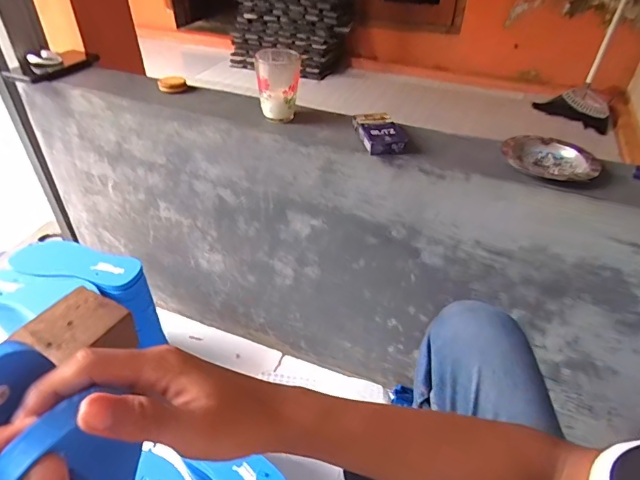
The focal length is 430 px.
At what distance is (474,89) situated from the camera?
6.525 feet

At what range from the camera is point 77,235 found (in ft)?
3.332

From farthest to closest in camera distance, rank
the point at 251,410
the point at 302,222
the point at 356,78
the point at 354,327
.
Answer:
1. the point at 356,78
2. the point at 354,327
3. the point at 302,222
4. the point at 251,410

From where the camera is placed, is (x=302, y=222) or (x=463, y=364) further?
(x=302, y=222)

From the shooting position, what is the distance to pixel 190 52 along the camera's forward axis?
8.095ft

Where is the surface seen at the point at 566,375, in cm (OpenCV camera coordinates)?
(38.2, 20.9, 66.7)

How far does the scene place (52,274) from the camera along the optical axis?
746 mm

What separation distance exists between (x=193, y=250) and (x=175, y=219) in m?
0.072

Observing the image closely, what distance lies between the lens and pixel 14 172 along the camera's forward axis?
1.474 metres

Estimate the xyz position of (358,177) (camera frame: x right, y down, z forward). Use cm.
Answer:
(5.6, -9.0, 62.1)

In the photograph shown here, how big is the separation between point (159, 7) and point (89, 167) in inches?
76.15

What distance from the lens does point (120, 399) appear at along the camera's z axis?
8.39 inches

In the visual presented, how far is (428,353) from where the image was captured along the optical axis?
48.1 cm

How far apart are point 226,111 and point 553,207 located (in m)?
0.487

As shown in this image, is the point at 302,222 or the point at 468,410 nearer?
the point at 468,410

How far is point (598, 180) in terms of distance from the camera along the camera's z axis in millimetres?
515

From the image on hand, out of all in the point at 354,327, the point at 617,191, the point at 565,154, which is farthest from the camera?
the point at 354,327

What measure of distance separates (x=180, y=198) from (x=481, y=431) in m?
0.648

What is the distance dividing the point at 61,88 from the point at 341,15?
1879 millimetres

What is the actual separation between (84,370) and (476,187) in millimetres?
486

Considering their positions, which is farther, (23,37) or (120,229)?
(120,229)

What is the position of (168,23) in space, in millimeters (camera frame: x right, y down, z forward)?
(-854, -1224, 2433)

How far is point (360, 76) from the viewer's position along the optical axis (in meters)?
2.029
